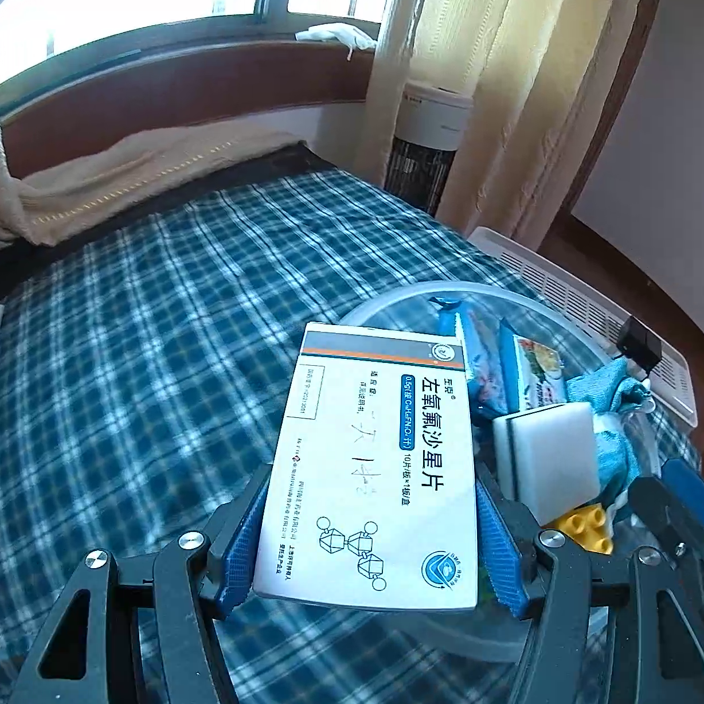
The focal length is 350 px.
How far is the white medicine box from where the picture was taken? approx. 10.5 cm
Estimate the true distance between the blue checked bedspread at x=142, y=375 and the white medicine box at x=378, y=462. approx. 16.8 cm
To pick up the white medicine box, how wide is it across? approx. 6.2 cm
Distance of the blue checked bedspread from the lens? approx. 18.5 cm
